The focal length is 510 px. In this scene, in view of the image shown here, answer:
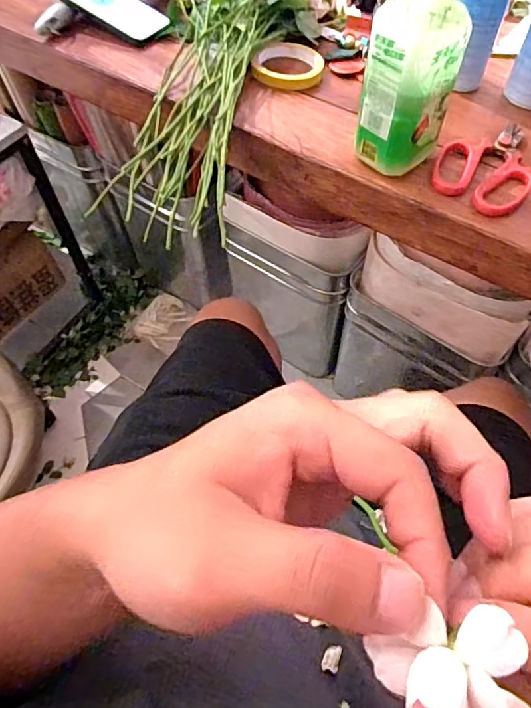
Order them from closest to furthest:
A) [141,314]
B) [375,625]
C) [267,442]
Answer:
[375,625] → [267,442] → [141,314]

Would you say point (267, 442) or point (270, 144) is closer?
point (267, 442)

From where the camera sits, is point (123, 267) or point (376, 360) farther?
point (123, 267)

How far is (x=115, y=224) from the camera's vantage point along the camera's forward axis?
1265 millimetres

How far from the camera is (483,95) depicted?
2.064 feet

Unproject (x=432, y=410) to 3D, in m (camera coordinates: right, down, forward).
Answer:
(0.065, 0.020, 0.193)

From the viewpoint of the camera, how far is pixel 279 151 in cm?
57.4

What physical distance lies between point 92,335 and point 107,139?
0.533m

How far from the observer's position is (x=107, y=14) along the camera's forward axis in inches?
27.03

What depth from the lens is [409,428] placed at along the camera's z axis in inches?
7.58

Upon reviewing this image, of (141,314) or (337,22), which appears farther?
(141,314)

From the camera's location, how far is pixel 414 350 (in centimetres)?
89.7

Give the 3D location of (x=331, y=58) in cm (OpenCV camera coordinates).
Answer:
(9.3, -41.8, 65.3)

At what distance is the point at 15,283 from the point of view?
1.109 m

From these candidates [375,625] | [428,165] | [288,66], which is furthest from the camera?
[288,66]

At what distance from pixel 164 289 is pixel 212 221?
0.318m

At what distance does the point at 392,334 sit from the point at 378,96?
0.498m

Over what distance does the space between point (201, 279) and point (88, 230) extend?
1.346 feet

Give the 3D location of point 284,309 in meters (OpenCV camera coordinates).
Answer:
(0.051, -0.116, 1.203)

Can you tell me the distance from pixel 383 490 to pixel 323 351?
1.001 meters

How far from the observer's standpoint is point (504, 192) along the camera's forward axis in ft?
1.696

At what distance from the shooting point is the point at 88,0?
0.685 m

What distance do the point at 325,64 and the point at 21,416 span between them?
0.822m
